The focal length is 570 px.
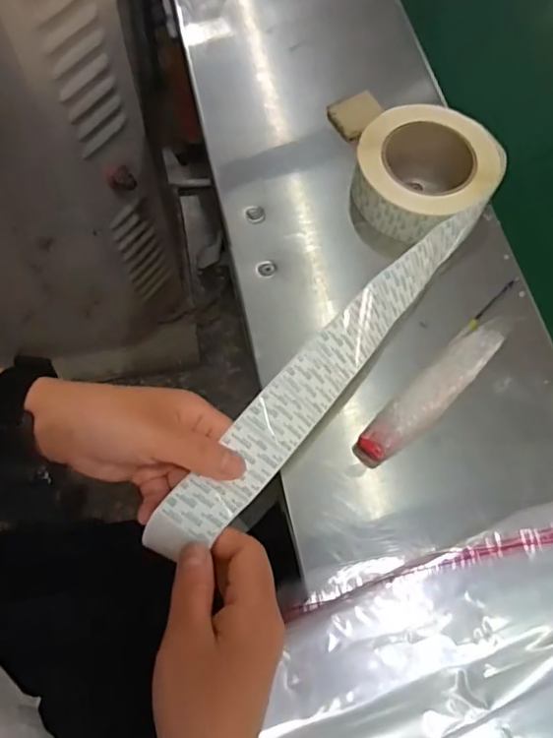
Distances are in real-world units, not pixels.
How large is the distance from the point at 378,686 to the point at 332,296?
0.285 m

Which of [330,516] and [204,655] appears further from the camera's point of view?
[330,516]

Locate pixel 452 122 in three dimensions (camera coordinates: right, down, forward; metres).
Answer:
(0.152, -0.213, 0.494)

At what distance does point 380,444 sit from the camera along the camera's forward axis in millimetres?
408

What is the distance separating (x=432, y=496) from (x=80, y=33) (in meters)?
0.593

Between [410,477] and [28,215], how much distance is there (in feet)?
2.062

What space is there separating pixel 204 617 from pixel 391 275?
0.270 m

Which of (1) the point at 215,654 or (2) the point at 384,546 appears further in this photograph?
(2) the point at 384,546

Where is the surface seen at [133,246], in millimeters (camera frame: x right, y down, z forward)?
(-240, -205, 960)

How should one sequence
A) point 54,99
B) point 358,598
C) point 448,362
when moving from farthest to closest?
point 54,99 > point 448,362 > point 358,598

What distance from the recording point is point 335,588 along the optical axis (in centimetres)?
38.3

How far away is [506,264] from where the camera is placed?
0.491m

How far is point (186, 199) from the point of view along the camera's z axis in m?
1.377

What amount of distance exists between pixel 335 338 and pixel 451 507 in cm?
14.4

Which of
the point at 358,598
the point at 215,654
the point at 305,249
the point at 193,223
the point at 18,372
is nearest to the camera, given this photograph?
the point at 215,654

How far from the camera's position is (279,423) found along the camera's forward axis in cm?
35.7

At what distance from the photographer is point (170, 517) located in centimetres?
32.4

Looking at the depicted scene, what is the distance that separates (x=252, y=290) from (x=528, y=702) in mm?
345

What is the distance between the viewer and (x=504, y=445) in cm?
42.9

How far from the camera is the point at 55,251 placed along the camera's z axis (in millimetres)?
840

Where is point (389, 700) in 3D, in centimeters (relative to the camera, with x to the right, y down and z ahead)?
(6.9, 20.2, 34.9)

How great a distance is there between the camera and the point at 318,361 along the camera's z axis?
38.8 centimetres
